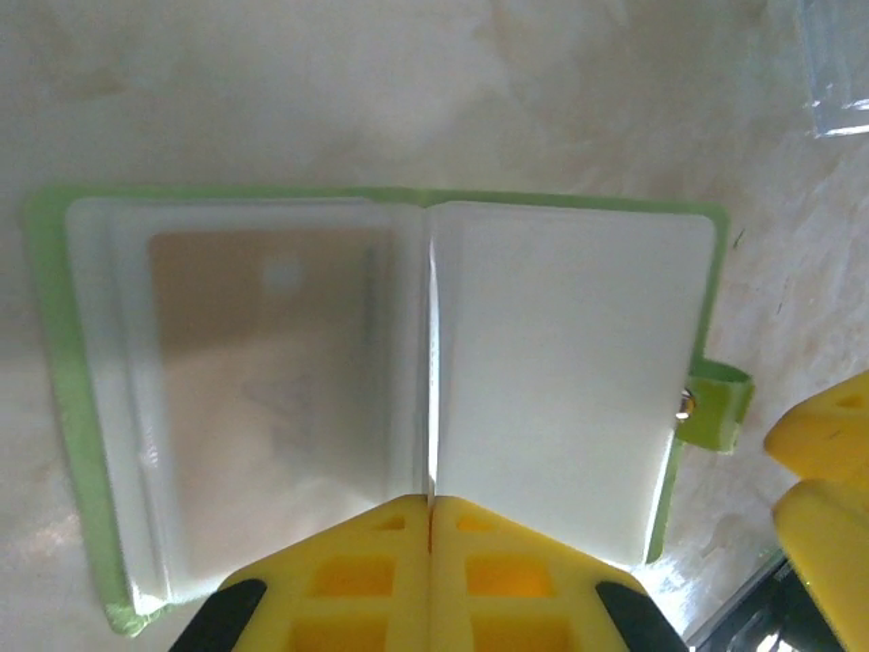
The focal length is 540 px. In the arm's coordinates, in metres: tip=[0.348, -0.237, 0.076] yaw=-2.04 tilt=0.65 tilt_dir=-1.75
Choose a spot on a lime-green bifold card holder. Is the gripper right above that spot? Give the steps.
Lime-green bifold card holder: at (543, 368)
Spot straight below the gripper: (296, 408)
Offset right in the picture ≈ 0.054 m
Offset up in the picture ≈ 0.011 m
Picture right, in the arm's axes = (cos(yaw), sin(yaw)) = (cos(-2.04), sin(-2.04)) = (-0.452, -0.892)
Picture up, in the arm's axes = (-sin(yaw), cos(yaw)) = (0.892, -0.452)
Move = offset right × picture right + offset up × picture up = 0.054 × (-0.452, -0.892) + 0.011 × (0.892, -0.452) = (-0.015, -0.053) m
Target = tip + move = (0.348, -0.237) + (-0.015, -0.053) = (0.333, -0.290) m
Distance to move = √((-0.015)² + (-0.053)²) = 0.055 m
Lined up (within 0.02 m)? 0.055 ≥ 0.02, so no
